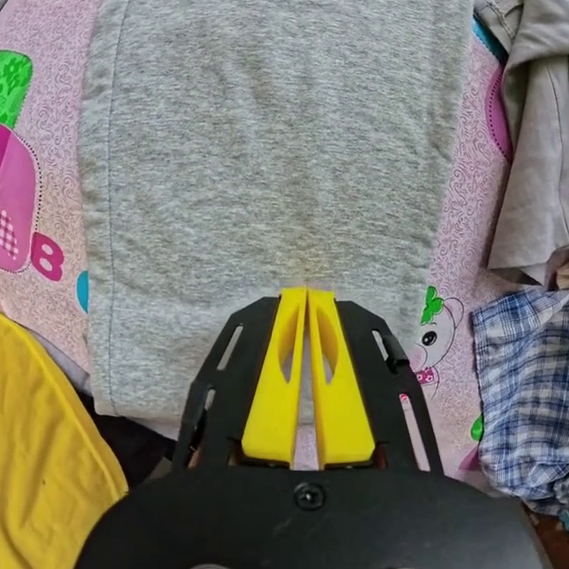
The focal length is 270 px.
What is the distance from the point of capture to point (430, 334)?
0.217 metres

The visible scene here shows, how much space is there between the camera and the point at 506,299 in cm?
19.7

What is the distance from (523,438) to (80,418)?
0.581 metres

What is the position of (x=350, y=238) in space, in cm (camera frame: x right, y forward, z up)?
(4.6, 18.1, 3.3)

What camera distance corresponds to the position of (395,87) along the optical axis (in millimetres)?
143

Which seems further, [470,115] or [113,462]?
[113,462]

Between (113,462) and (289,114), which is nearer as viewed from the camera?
(289,114)

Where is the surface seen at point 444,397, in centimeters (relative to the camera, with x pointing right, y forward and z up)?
(17.5, 24.5, -12.5)

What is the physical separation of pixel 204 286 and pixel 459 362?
25.2 cm

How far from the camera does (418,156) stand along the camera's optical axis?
0.160 m

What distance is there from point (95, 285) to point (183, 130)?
0.449 ft

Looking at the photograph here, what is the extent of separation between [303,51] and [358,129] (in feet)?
0.215

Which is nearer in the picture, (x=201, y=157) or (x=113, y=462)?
(x=201, y=157)

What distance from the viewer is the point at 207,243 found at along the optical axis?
17.9 cm

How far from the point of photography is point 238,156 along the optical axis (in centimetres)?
16.2

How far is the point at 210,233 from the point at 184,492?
0.157 m

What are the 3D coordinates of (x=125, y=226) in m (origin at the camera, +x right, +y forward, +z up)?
(-0.116, 0.173, 0.042)

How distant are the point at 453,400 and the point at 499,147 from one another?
0.864 ft

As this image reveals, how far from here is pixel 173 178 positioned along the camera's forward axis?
0.165 meters

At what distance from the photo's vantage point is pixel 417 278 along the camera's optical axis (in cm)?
19.6

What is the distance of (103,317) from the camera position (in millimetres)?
195
